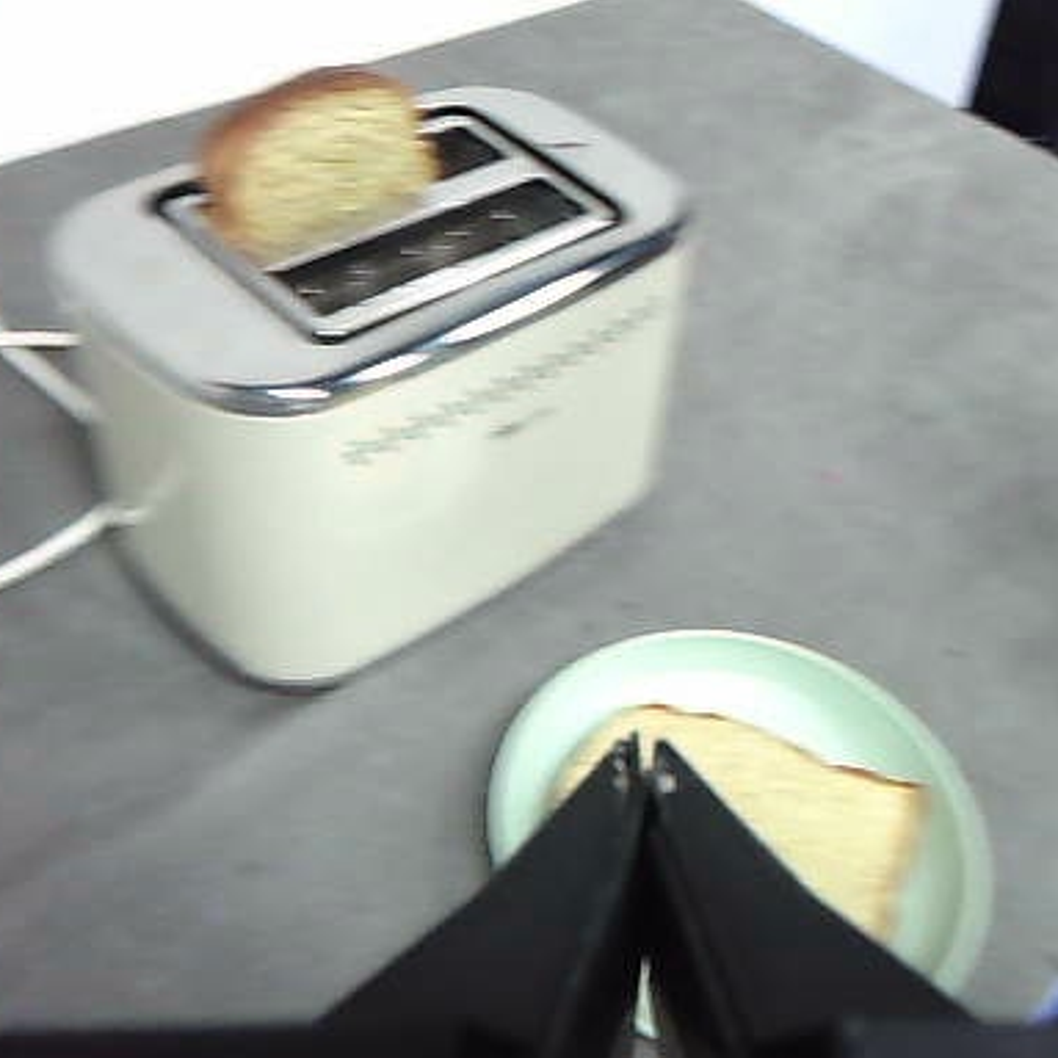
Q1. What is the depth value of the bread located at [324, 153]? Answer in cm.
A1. 50.0 centimeters

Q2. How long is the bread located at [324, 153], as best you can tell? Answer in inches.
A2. 3.8 inches

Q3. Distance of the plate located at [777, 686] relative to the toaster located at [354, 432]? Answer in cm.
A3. 24.0 centimeters

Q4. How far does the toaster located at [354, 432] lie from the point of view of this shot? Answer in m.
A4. 0.451 meters

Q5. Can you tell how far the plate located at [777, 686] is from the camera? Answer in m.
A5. 0.585 meters

